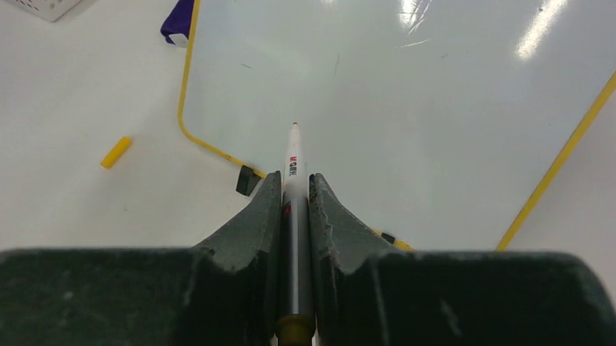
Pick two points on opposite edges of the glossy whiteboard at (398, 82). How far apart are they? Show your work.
Actual size ≈ 35.8 cm
Edges: (187, 67), (605, 97)
Apparent size = sqrt((605 - 187)^2 + (97 - 67)^2) = 419 px
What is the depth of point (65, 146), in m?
0.45
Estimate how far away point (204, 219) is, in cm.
40.3
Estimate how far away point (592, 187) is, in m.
0.42
